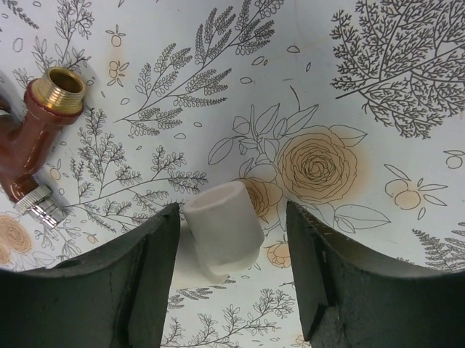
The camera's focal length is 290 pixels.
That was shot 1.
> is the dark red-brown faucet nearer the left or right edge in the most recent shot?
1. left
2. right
1.
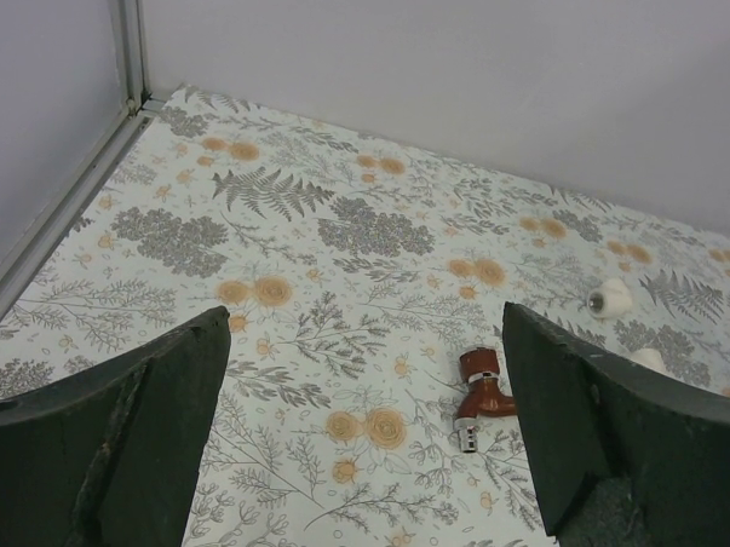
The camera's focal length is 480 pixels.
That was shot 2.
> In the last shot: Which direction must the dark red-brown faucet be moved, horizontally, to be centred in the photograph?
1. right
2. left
2.
